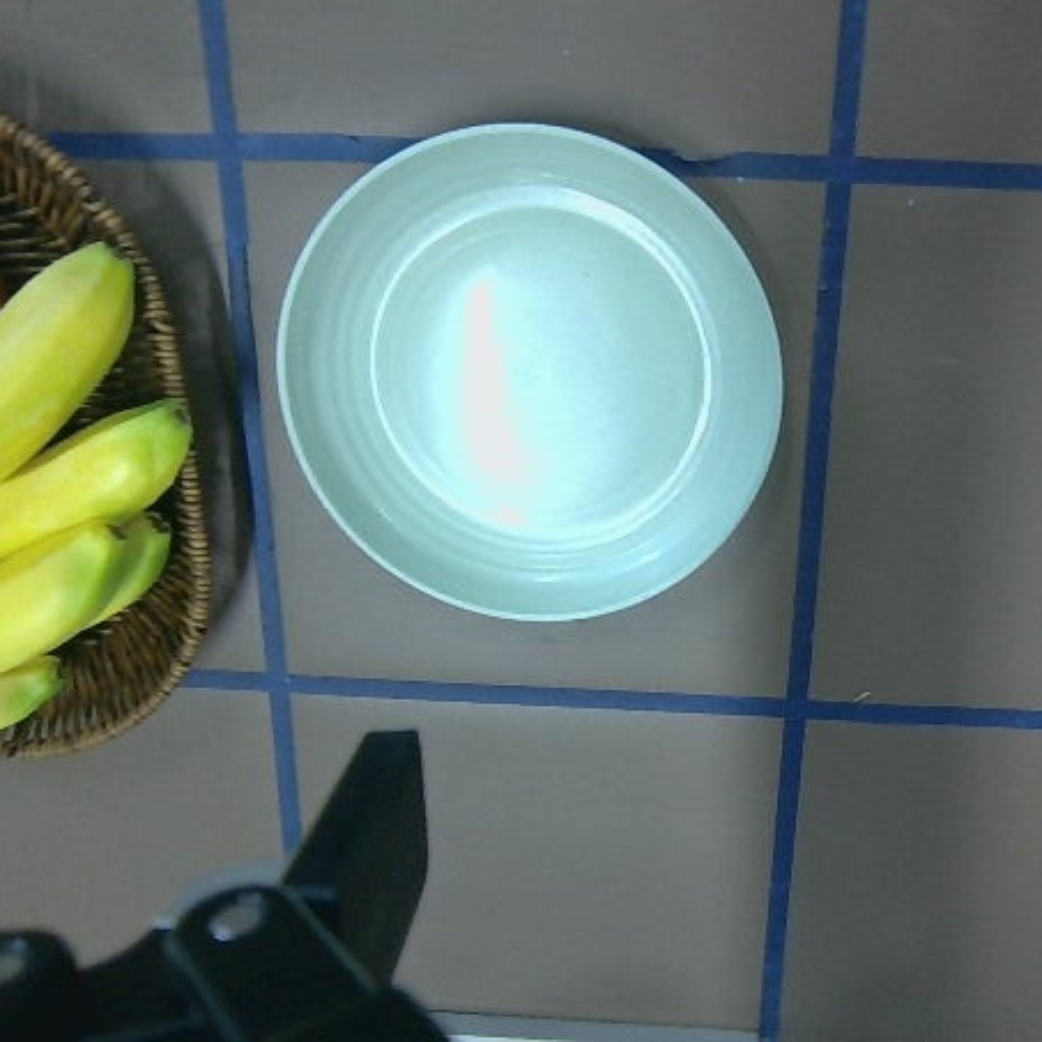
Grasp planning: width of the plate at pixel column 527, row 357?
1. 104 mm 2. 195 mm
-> 2
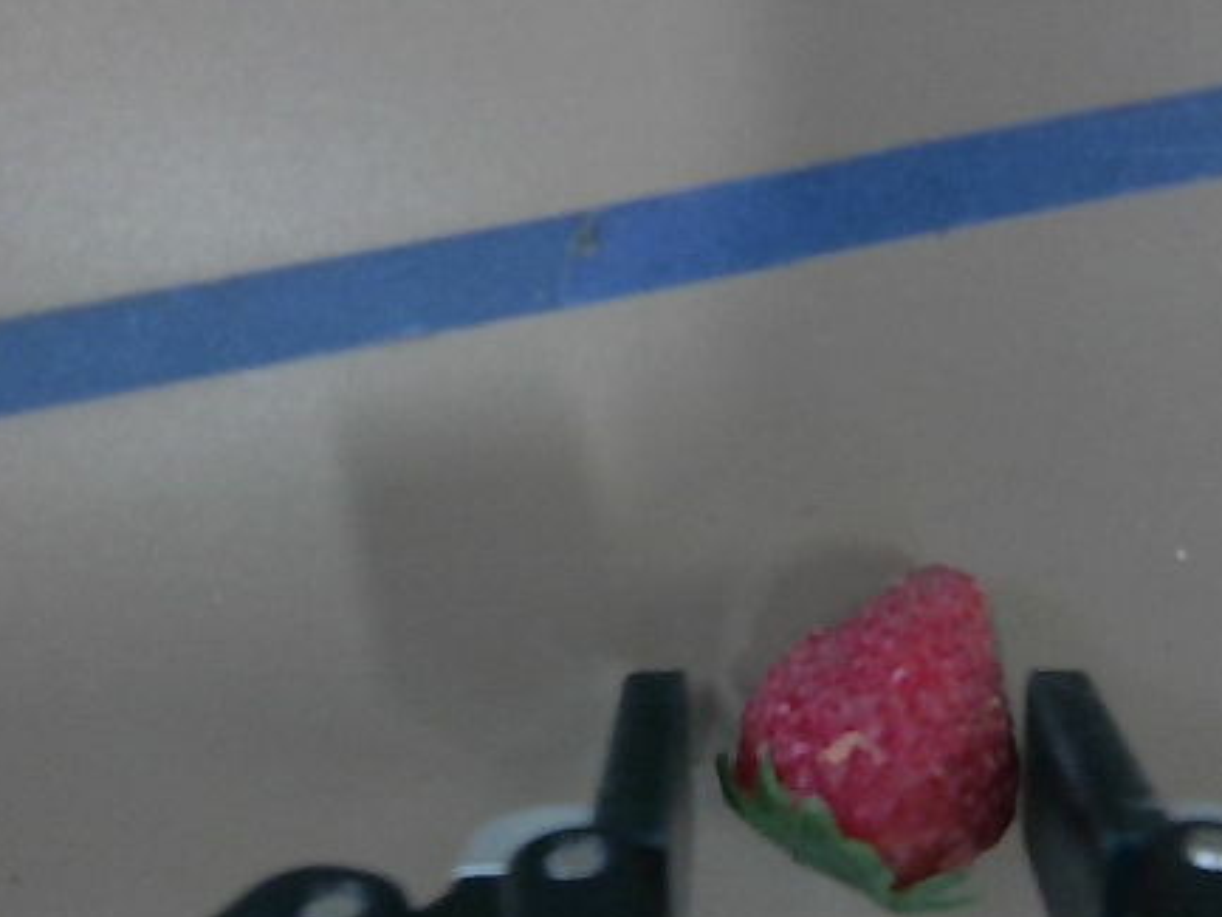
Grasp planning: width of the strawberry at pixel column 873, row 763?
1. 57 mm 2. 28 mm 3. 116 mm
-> 2
